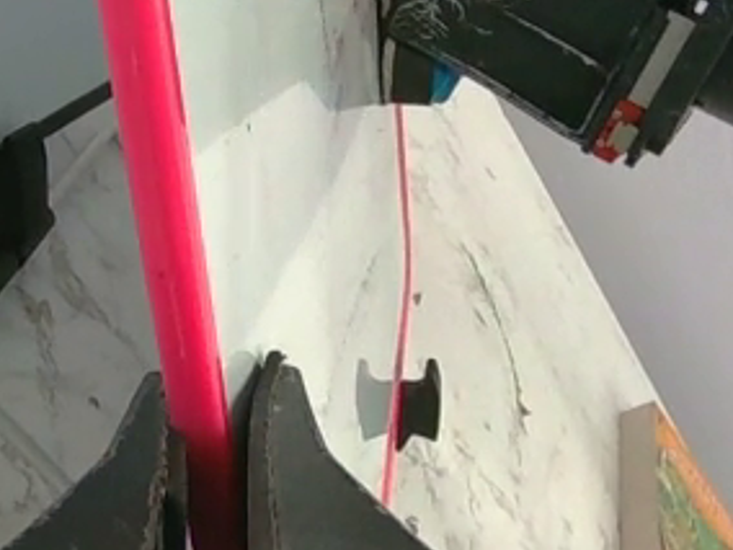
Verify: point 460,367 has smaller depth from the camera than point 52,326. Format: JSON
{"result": false}
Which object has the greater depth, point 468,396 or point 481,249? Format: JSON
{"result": "point 481,249"}
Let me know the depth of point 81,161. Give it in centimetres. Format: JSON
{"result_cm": 33.7}
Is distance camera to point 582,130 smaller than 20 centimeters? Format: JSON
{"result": false}
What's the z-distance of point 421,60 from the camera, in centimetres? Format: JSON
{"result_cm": 36.4}
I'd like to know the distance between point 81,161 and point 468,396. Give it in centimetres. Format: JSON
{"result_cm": 25.5}
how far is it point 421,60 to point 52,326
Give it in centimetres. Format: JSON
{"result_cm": 16.2}
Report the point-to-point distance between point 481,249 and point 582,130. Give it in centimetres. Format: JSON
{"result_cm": 30.8}
